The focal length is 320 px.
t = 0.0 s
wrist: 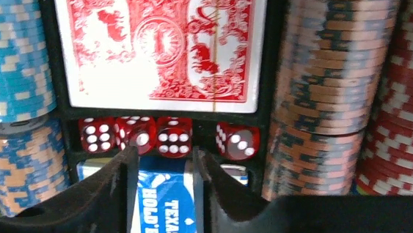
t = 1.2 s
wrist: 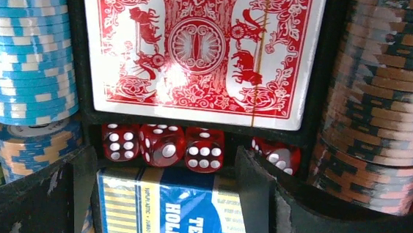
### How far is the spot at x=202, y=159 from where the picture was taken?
Around 14.6 centimeters.

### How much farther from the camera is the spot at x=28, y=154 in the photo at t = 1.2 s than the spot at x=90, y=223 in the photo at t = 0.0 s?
5.4 centimeters.

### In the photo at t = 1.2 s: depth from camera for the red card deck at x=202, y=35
Around 12.3 centimeters.

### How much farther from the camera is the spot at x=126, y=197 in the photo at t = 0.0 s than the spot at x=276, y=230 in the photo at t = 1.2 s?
3.3 centimeters.

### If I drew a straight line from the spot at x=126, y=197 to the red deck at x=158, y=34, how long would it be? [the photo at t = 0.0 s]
Around 7.0 centimeters.

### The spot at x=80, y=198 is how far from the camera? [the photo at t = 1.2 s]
Around 12.4 centimeters.

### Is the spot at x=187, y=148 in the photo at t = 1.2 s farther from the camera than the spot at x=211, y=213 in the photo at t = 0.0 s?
Yes.

